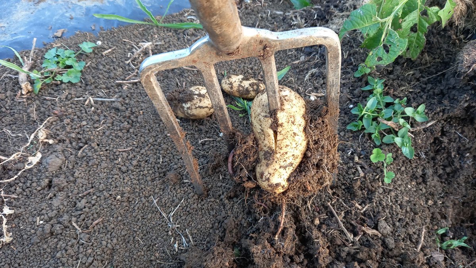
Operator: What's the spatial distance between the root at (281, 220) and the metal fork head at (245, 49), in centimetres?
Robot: 18.2
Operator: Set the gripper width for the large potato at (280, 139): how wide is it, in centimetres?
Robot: 5.3
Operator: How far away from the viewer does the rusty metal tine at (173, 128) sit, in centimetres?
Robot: 32.4
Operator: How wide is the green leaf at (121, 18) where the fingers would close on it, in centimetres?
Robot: 0.9
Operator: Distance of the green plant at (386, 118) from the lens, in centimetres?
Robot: 39.8
